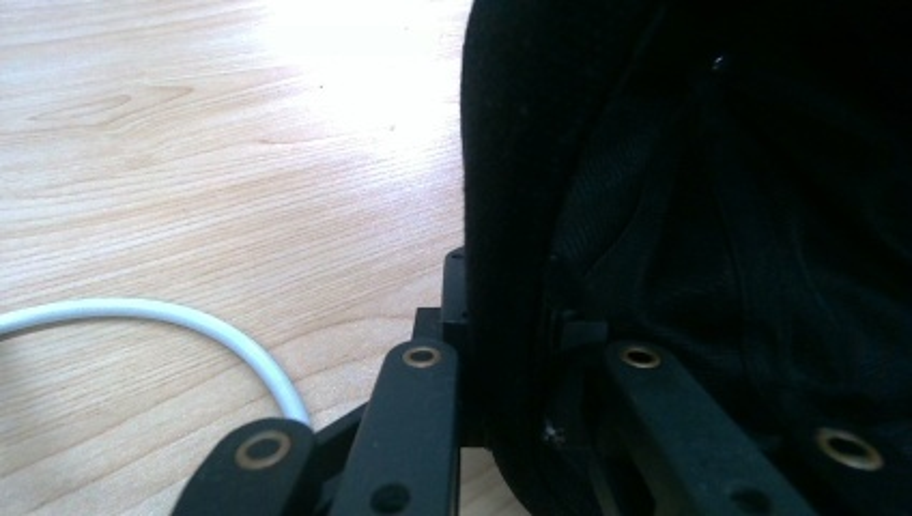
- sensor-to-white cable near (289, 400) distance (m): 0.125
